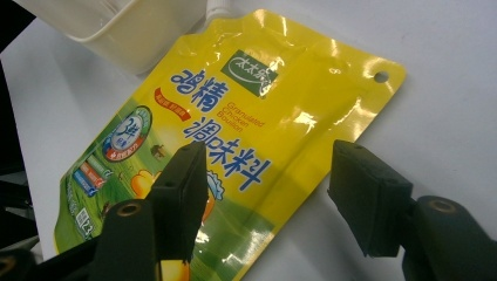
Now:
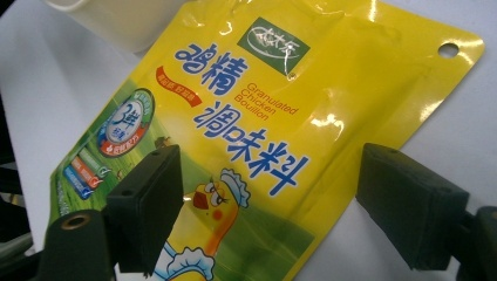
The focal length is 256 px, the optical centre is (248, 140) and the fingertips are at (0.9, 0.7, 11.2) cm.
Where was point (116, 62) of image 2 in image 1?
[120, 82]
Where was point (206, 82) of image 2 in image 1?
[195, 101]
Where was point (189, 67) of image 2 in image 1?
[182, 88]
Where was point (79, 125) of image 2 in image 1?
[85, 137]
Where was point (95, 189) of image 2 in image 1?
[99, 188]
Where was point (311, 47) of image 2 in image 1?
[278, 74]
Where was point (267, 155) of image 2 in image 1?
[239, 159]
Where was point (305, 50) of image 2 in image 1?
[274, 76]
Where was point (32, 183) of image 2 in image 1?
[40, 187]
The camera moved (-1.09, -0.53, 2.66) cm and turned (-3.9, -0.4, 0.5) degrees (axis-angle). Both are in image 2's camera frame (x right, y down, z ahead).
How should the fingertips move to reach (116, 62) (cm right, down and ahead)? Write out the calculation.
In image 1: (120, 82)
Lens distortion: small
Without the rotation = (120, 82) rotated by (3.9, 0.4, -0.5) degrees = (119, 65)
Shift in x = 119 - 116 = 3 px, too small to triangulate
Estimated depth ≈ 19.4 cm
Right of the camera = (x - centre x) * depth / focal length = (116 - 248) * 19.4 / 256 = -10.0 cm
Down from the camera = (y - centre y) * depth / focal length = (62 - 140) * 19.4 / 256 = -5.9 cm
Offset = (right, down, depth) - fingertips = (-10.0, -5.9, 19.4) - (0.9, 0.7, 11.2) = (-10.9, -6.6, 8.2) cm
Is that point where the fingertips would close? no
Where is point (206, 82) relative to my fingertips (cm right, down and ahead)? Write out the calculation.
In image 1: (195, 101)
Lens distortion: small
Without the rotation = (195, 101) rotated by (3.9, 0.4, -0.5) degrees = (196, 83)
Shift in x = 196 - 206 = -10 px
Pixels from centre = 196 - 248 = -52 px
Depth = (focal length * move right - pixels from centre * move ahead) / shift = (256 * (-1.09) - (-52) * 2.66) / (-10) = (-279.04 - (-138.32)) / (-10) = -140.72 / (-10) = 14.1 cm
Right of the camera = (x - centre x) * depth / focal length = (206 - 248) * 14.1 / 256 = -2.3 cm
Down from the camera = (y - centre y) * depth / focal length = (82 - 140) * 14.1 / 256 = -3.2 cm
Offset = (right, down, depth) - fingertips = (-2.3, -3.2, 14.1) - (0.9, 0.7, 11.2) = (-3.2, -3.9, 2.9) cm
Is that point where the fingertips would close? no
